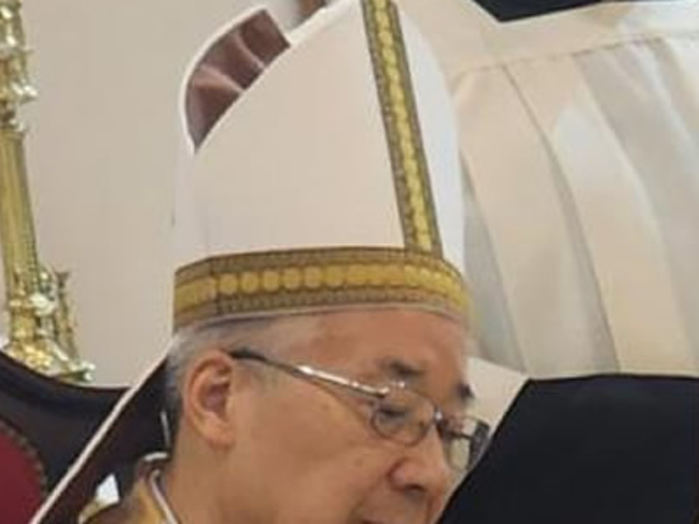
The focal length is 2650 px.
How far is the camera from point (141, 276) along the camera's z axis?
6434mm

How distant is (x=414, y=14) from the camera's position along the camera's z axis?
2819 millimetres

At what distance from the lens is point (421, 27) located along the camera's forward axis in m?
2.81

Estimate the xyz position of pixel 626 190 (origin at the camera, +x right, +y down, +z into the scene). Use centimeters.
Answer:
(29, -8, 277)

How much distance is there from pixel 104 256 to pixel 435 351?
4.19m

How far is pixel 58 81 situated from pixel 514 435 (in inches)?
162

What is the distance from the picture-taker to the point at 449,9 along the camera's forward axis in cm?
283

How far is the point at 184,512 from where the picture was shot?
2.35 metres

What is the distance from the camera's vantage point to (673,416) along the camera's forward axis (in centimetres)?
257

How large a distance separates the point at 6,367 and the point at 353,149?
76cm

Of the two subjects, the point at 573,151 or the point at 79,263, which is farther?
the point at 79,263

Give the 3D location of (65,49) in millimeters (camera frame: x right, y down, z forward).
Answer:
(-691, -517, 6539)

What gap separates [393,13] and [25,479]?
822 mm

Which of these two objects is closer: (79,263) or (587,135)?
(587,135)

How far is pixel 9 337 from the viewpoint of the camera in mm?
5034

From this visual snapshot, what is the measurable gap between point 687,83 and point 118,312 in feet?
12.2

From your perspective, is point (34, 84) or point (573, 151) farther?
point (34, 84)

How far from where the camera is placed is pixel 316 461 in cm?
229

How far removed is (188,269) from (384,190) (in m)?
0.20

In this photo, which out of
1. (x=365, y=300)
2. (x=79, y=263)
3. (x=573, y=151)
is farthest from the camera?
(x=79, y=263)

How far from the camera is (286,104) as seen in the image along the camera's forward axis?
243 cm

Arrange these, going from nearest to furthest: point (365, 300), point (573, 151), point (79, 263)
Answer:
1. point (365, 300)
2. point (573, 151)
3. point (79, 263)

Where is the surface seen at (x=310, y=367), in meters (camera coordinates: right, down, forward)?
(-0.03, 0.09, 2.31)
